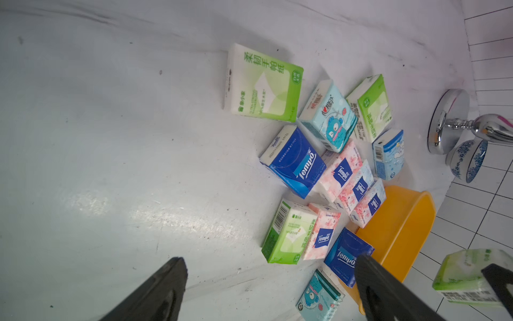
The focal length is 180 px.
Q: If the arm is centered on the green-white packet at (460, 282) and needs to be centered on the pink packet at (344, 163), does it move right or left in the camera view?
A: left
Q: To separate the pink packet at (344, 163) from the green-white packet at (460, 282) by inserting the gripper between them, on which side of the pink packet at (344, 163) does it enter in the image, left or right?
A: right
